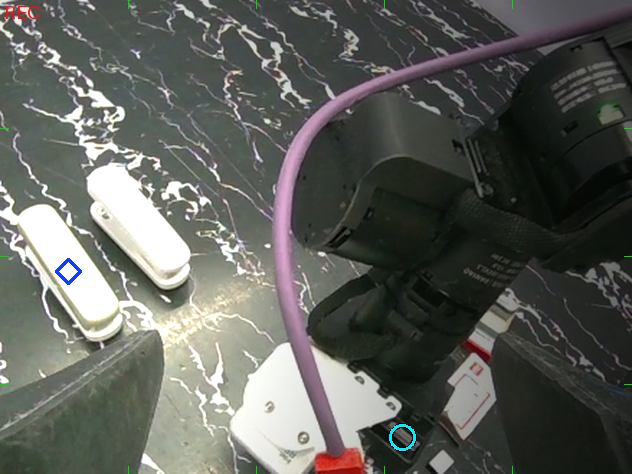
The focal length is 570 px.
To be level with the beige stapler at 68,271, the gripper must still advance 0.176 m.
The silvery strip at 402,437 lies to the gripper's right.
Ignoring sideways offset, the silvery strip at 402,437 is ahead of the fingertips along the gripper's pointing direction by 0.039 m.
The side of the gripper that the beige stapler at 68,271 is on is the left.
